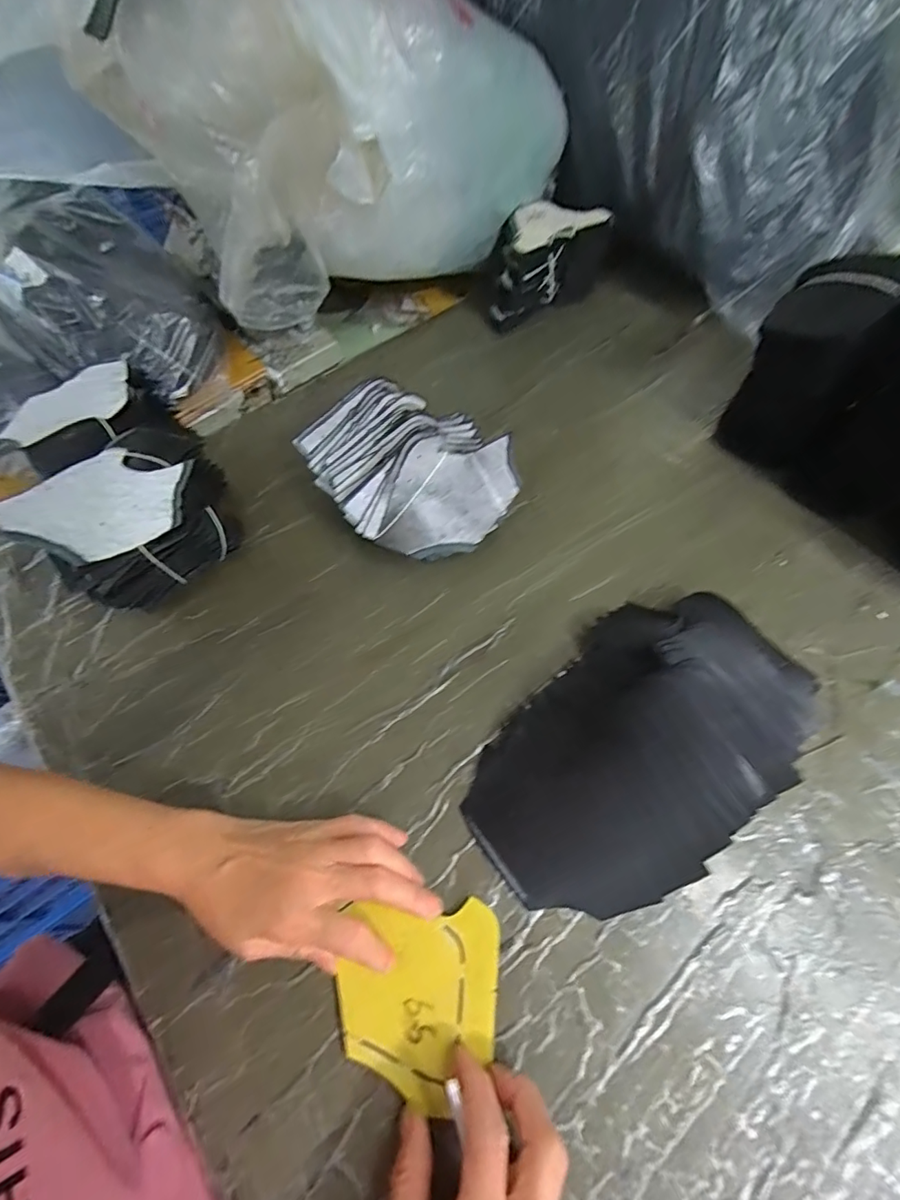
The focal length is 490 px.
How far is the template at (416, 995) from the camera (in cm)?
29.9
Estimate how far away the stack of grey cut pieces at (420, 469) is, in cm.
45.6
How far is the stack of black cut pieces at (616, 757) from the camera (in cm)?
34.8
